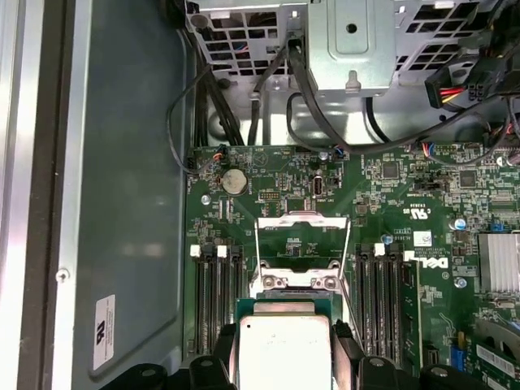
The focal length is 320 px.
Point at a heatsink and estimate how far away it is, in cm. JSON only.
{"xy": [497, 262], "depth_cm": 23.0}
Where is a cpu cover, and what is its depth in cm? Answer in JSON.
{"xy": [302, 220], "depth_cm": 25.0}
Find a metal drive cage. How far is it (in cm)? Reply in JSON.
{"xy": [351, 45], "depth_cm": 18.0}
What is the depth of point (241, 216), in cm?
25.8
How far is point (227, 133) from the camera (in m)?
0.28
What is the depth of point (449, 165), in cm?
24.8
